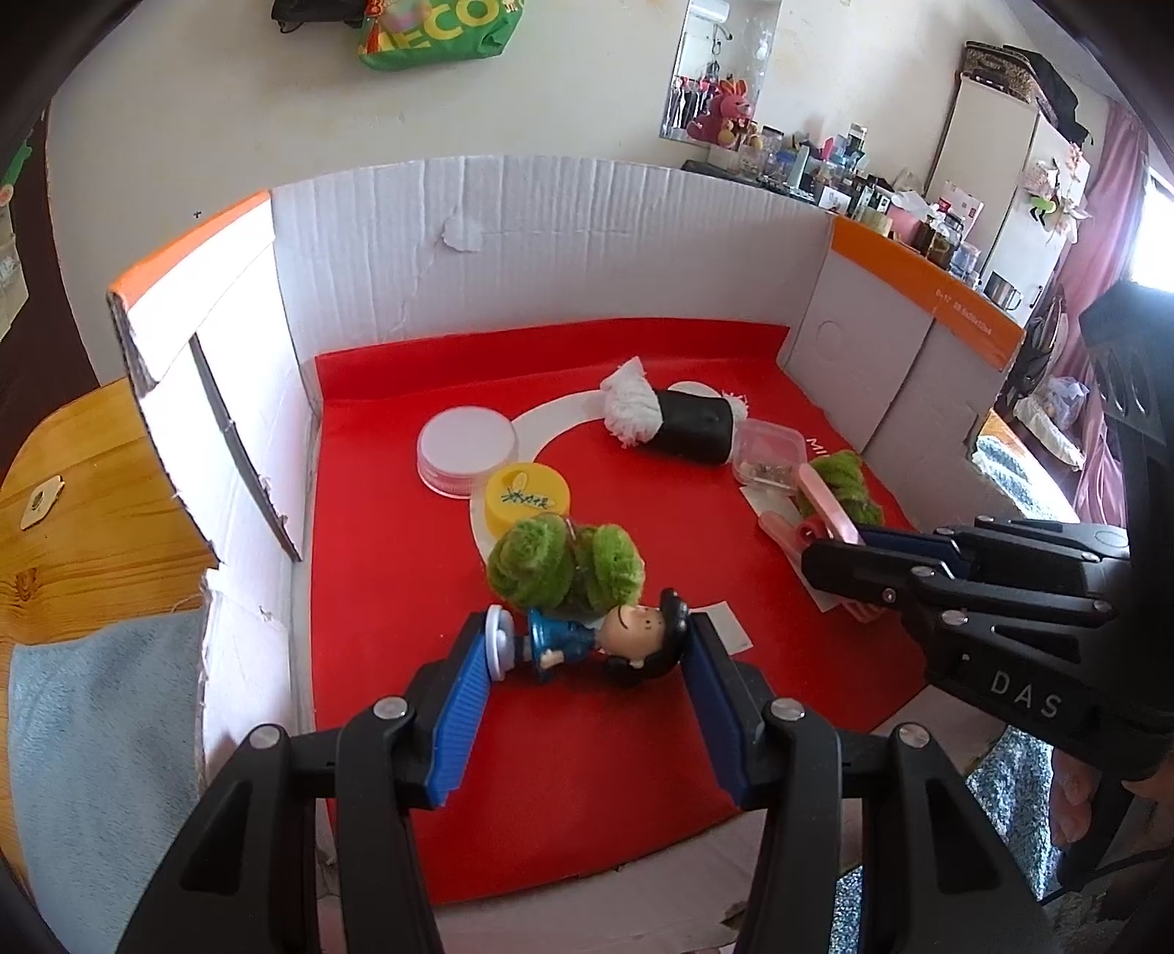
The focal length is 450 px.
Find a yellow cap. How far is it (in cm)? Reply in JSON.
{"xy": [529, 500], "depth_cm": 14.7}
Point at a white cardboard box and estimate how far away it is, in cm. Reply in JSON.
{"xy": [558, 235], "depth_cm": 16.7}
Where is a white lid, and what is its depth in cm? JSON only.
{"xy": [467, 448], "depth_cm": 16.0}
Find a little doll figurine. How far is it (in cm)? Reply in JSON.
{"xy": [599, 643], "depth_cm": 11.2}
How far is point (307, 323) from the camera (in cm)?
15.1
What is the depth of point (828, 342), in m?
0.218
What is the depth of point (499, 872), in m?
0.082
